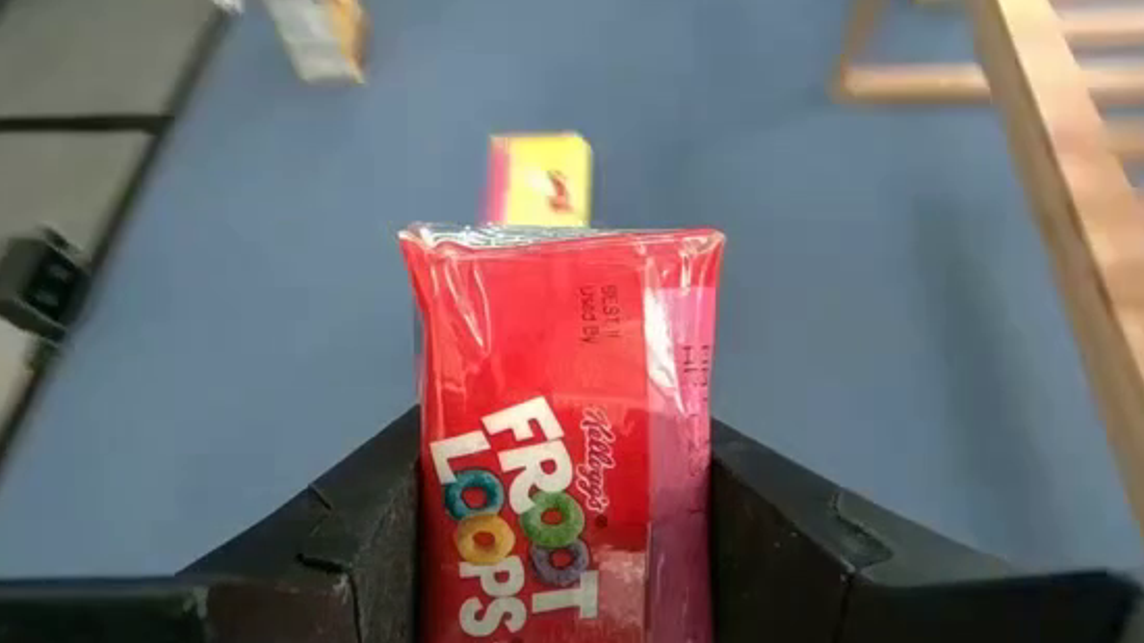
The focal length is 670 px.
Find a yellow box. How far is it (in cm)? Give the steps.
Position in the image: (537, 161)
Edges: (489, 179), (589, 179)
Size in pixels = 589 − 489 = 100 px
Physical size ≈ 4.3 cm
Depth = focal length × physical size / size in pixels = 670 × 4.3 / 100 = 28.8 cm
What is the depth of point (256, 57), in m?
0.558
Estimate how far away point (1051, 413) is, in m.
0.337
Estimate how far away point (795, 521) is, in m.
0.069
